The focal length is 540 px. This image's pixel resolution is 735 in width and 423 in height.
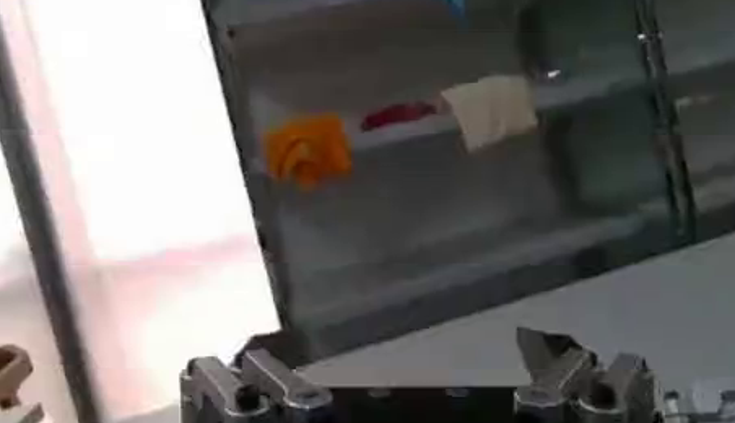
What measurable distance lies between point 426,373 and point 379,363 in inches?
3.08

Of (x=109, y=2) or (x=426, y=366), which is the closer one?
(x=426, y=366)

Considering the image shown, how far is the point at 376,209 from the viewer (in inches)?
63.39

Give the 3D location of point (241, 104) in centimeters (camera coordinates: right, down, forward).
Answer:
(-37.0, -31.4, 158.4)

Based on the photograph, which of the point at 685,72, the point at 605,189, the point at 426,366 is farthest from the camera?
the point at 605,189

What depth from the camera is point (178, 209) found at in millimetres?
1735

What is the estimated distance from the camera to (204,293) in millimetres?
1753

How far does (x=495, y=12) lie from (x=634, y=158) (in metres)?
0.618

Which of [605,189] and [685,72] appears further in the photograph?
[605,189]

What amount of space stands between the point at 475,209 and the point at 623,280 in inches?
38.70

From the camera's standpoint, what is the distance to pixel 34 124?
1688mm

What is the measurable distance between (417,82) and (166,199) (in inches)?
34.63

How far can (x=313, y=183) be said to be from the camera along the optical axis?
1.208 m

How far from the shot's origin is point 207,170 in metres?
1.739

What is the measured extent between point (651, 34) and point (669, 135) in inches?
9.25

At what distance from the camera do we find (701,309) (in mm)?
531

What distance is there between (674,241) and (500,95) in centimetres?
55.2

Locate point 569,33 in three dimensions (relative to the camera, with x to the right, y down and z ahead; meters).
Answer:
(0.559, -0.491, 1.460)

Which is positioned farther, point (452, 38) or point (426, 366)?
point (452, 38)

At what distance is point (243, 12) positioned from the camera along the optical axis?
1.231 meters

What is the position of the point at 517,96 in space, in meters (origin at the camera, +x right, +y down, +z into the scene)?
(0.364, -0.276, 1.286)

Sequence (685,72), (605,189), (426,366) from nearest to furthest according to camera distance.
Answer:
(426,366) < (685,72) < (605,189)

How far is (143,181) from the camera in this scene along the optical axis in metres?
1.724
